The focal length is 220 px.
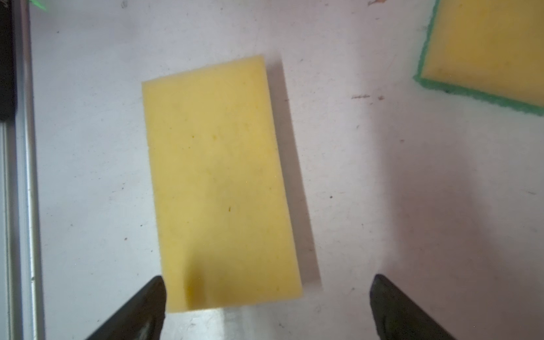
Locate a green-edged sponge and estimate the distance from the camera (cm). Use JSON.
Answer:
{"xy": [507, 37], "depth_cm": 10.7}

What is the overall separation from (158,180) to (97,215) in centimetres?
6.1

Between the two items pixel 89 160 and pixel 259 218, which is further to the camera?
pixel 89 160

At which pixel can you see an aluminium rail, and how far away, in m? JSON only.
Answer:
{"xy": [12, 204], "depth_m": 0.144}

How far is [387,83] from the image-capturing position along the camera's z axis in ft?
0.426

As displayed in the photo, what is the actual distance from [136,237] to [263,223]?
0.277ft

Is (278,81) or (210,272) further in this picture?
(278,81)

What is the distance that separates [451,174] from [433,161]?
0.011 m

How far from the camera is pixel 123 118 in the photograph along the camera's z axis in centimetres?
14.1

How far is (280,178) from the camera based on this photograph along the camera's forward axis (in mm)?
111

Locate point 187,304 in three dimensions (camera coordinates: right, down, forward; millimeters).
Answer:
(-42, 61, 110)

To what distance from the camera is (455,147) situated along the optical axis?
125 millimetres

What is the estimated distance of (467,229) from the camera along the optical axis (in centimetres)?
12.2

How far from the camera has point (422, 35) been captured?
130 mm

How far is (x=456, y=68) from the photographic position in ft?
0.369

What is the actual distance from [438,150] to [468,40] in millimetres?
52

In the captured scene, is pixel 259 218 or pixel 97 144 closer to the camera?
pixel 259 218

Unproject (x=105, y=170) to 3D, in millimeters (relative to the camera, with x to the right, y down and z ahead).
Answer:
(-108, 0, 140)

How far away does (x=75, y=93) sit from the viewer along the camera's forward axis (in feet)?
0.476
